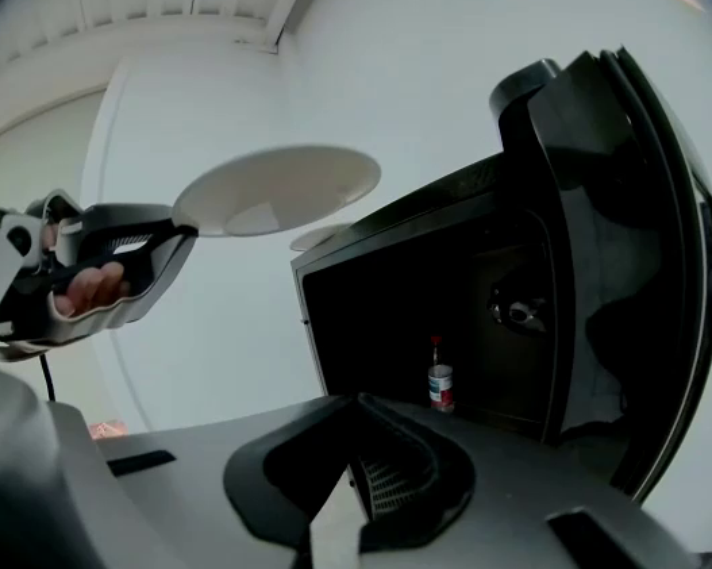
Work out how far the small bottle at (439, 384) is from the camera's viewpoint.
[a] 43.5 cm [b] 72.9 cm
[a]
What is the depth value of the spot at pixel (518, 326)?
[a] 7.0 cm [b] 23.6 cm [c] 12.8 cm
[c]
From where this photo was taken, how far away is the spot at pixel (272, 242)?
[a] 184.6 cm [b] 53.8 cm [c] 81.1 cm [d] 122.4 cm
[c]
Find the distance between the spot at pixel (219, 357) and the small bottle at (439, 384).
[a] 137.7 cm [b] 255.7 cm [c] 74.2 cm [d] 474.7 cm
[c]
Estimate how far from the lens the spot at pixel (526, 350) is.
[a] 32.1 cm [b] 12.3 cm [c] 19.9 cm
[a]
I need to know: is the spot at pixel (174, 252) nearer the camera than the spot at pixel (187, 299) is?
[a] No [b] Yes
[b]
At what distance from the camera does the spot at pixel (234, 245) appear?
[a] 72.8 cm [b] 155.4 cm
[a]
